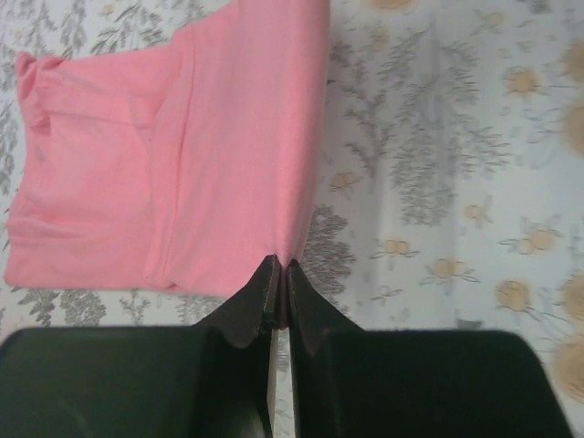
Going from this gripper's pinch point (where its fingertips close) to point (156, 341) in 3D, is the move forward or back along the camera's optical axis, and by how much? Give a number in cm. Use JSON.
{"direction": "back", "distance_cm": 11.7}

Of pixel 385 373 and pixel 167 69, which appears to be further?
pixel 167 69

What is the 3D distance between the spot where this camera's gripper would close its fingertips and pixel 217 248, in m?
0.134

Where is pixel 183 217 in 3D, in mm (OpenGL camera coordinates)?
(-84, 4, -297)

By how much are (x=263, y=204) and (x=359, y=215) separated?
7.1 cm

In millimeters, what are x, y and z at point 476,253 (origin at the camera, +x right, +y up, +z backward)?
(126, -20, -233)

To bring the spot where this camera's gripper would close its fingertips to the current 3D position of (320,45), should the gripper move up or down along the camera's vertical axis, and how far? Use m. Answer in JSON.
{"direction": "up", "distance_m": 0.105}

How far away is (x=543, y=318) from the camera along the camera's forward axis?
0.715 ft

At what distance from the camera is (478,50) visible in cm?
24.2

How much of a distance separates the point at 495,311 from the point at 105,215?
1.061ft

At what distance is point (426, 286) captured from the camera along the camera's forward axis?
9.53 inches

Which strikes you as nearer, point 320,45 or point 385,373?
point 385,373

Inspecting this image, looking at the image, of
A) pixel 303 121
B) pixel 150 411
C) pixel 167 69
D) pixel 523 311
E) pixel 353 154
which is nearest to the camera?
pixel 150 411

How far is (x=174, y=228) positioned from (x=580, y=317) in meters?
0.288

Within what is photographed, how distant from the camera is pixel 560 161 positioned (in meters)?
0.221

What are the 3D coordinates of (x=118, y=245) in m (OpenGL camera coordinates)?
(-0.150, -0.020, -0.320)

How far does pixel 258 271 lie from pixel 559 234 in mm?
202

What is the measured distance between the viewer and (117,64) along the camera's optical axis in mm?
337

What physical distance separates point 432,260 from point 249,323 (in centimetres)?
19.4

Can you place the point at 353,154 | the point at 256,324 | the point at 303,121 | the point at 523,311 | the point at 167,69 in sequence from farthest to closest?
1. the point at 167,69
2. the point at 353,154
3. the point at 523,311
4. the point at 303,121
5. the point at 256,324

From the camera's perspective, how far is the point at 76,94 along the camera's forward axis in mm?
345

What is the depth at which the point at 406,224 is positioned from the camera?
249 millimetres

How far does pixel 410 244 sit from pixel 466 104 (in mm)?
103

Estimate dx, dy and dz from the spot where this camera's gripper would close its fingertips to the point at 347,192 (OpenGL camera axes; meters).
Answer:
(0.047, 0.040, -0.116)

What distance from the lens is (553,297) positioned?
21.7 centimetres

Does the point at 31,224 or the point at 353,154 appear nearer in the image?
the point at 353,154

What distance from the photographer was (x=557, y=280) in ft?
0.712
